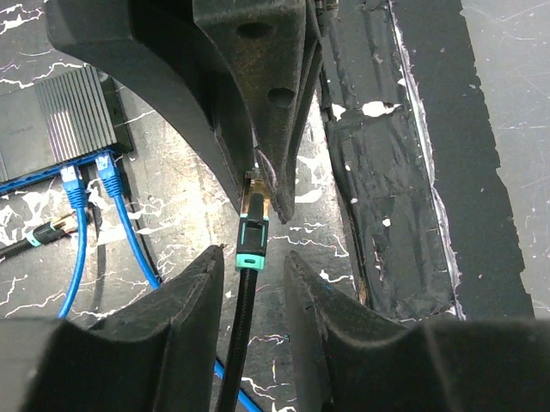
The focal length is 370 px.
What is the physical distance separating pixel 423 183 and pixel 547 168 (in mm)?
96

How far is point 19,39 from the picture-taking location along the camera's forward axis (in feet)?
0.990

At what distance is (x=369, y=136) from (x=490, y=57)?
11.4cm

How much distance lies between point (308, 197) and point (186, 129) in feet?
0.587

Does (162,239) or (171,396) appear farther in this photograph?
(162,239)

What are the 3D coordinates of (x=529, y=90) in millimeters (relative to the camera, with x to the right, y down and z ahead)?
(200, -91, 299)

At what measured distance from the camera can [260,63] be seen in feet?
0.300

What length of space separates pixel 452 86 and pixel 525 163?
8.2 centimetres

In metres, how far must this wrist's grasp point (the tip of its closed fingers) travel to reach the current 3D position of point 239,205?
0.023

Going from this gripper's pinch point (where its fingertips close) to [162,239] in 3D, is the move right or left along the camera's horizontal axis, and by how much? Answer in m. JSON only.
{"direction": "left", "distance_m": 0.080}

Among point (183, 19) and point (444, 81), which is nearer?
point (183, 19)

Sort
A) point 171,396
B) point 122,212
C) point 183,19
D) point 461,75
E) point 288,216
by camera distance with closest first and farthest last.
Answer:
point 171,396 < point 183,19 < point 288,216 < point 122,212 < point 461,75

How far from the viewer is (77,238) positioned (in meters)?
0.290

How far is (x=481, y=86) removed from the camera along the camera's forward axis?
0.979 ft

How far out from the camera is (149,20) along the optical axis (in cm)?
8.3

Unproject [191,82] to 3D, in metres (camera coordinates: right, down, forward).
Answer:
(-0.024, -0.035, 0.105)

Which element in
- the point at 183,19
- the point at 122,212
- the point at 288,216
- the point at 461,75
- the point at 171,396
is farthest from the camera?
the point at 461,75

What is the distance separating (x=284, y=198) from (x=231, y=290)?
0.153 meters

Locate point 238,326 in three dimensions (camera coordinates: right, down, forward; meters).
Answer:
(-0.013, 0.044, 0.134)

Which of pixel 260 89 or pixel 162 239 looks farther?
pixel 162 239

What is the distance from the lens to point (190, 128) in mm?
124

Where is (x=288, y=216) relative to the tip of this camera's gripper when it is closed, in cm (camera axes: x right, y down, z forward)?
(1.5, -1.4, 2.0)

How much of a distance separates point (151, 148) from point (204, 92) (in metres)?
0.198

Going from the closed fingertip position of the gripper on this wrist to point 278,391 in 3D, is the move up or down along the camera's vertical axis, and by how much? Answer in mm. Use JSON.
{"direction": "down", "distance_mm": 123}

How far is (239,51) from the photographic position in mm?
86

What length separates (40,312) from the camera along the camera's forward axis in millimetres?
286

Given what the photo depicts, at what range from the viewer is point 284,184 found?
0.492 ft
